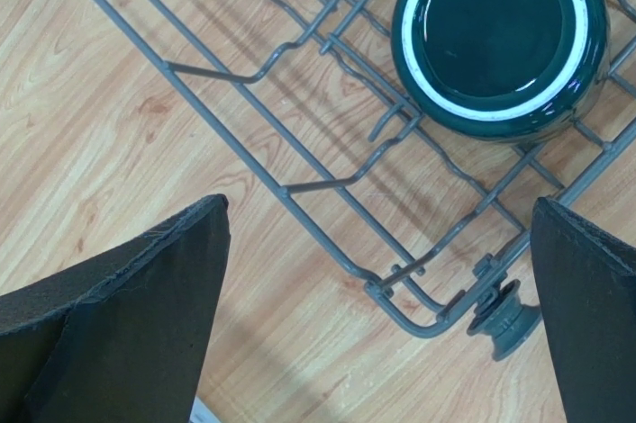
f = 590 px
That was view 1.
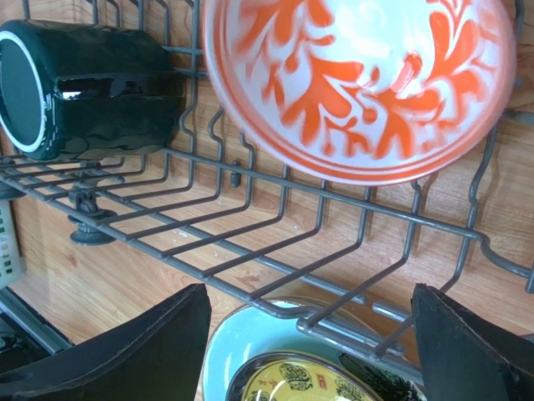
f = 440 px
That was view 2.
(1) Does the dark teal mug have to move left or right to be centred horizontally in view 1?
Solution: left
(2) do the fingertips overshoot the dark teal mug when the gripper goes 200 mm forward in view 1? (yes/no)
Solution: yes
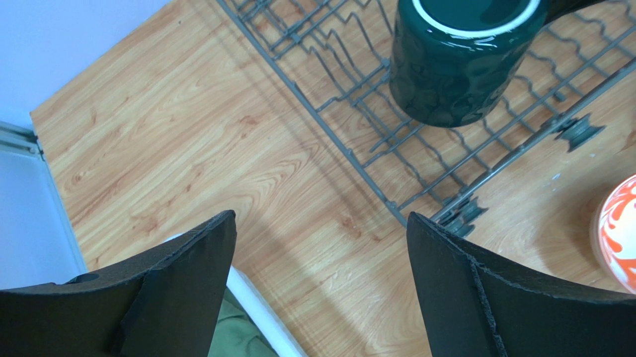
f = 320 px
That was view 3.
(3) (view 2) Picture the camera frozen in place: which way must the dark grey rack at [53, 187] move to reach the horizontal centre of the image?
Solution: right
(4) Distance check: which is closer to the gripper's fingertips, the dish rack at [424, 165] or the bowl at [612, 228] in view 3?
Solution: the dish rack
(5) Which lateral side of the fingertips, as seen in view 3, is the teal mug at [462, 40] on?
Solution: right
